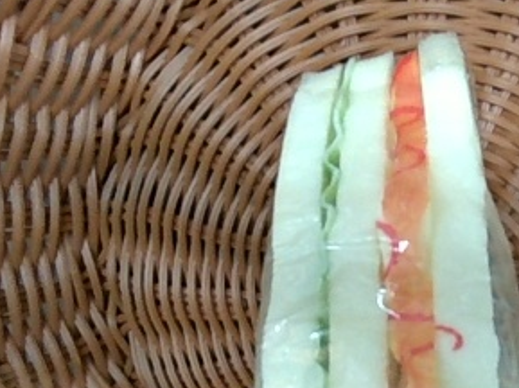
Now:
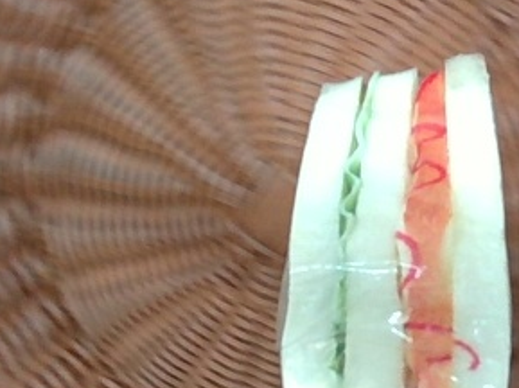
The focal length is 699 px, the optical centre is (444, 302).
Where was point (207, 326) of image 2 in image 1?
out of view
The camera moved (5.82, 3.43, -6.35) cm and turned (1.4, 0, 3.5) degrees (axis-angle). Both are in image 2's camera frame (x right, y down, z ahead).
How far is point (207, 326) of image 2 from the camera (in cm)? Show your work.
Match in image 1: out of view, so can't triangulate
Estimated depth: about 29.6 cm
